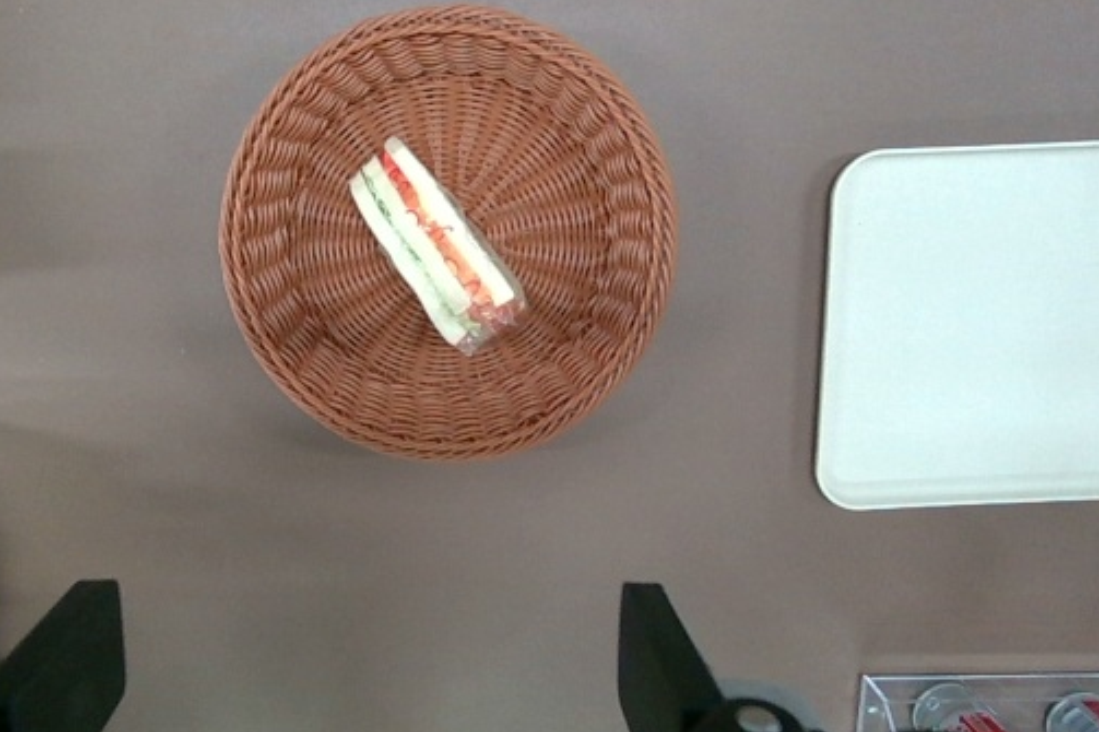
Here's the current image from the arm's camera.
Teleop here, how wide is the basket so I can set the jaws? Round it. 29 cm
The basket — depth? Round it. 57 cm
